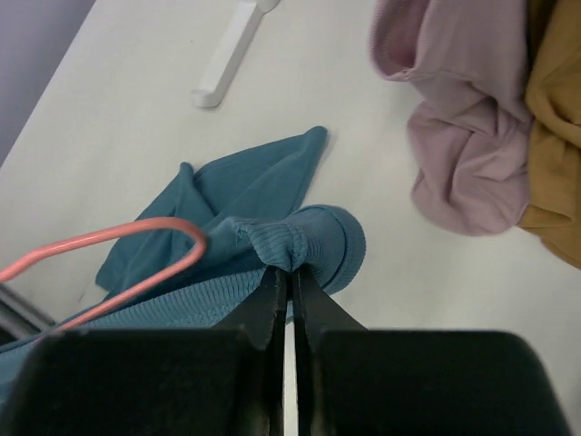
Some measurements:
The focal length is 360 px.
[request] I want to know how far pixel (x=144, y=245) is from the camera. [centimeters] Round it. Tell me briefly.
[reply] Along the camera's viewing axis, pixel (x=144, y=245) is 43 cm out.
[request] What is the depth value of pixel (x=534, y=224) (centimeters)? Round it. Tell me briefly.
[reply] Seen from the camera, pixel (x=534, y=224) lies at a depth of 31 cm.
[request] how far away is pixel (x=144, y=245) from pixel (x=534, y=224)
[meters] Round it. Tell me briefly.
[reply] The distance from pixel (x=534, y=224) to pixel (x=144, y=245) is 0.41 m.
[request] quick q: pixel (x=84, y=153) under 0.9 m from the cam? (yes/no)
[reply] Yes.
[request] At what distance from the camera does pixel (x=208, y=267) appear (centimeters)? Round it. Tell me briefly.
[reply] The distance from the camera to pixel (x=208, y=267) is 16 cm.
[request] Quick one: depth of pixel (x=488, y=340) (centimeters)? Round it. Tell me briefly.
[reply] From the viewpoint of this photo, pixel (x=488, y=340) is 3 cm away.
